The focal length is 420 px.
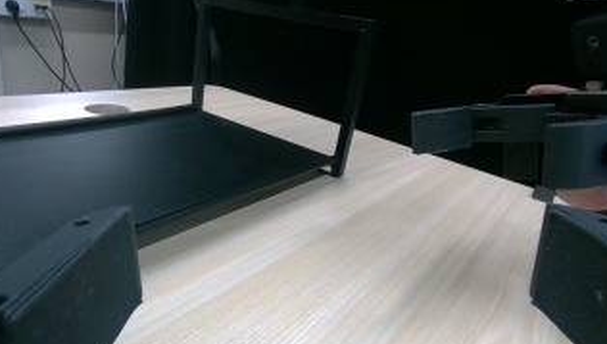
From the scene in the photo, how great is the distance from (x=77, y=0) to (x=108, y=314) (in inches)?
68.76

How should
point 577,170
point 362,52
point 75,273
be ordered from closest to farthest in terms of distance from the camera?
point 75,273 → point 577,170 → point 362,52

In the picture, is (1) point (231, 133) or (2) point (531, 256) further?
(1) point (231, 133)

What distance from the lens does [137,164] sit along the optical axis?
0.32 metres

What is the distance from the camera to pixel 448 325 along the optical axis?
8.35 inches

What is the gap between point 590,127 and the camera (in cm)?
17.3

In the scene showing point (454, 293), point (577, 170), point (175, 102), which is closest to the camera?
point (577, 170)

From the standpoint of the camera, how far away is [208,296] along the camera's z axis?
8.10 inches

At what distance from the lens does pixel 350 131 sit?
0.37m

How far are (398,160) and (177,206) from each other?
0.27m

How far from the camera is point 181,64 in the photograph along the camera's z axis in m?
1.40

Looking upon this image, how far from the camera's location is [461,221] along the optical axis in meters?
0.34

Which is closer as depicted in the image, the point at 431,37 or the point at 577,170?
the point at 577,170

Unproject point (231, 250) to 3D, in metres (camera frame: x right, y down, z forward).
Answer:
(-0.043, 0.047, 0.247)

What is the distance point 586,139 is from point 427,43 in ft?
3.15

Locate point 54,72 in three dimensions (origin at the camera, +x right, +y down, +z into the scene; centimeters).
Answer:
(-90.5, -36.3, 152.3)

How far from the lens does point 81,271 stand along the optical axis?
70 millimetres

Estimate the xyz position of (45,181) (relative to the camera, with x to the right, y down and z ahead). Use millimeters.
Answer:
(-172, 7, 276)

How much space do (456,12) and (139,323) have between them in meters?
1.04

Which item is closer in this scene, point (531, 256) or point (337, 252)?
point (337, 252)

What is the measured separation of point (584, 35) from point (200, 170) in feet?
0.87

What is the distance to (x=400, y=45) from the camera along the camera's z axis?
1.10 metres
